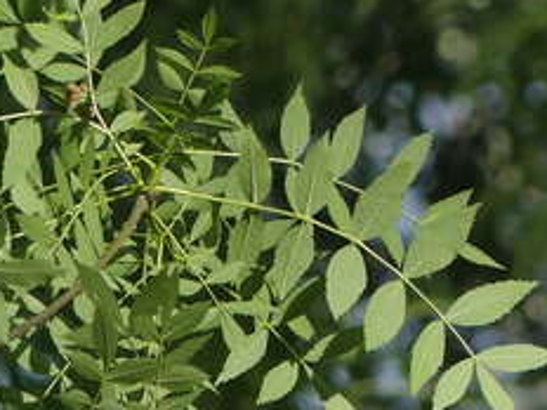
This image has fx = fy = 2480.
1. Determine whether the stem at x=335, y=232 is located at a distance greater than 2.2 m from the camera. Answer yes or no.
no
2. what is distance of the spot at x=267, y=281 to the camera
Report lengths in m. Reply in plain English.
Depth: 1.30 m.
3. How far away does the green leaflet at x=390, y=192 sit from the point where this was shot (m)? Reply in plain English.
I'd estimate 1.27 m.
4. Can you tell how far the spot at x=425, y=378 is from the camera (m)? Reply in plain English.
The spot at x=425, y=378 sits about 1.27 m away.
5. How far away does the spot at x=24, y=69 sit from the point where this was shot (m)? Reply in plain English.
I'd estimate 1.36 m.
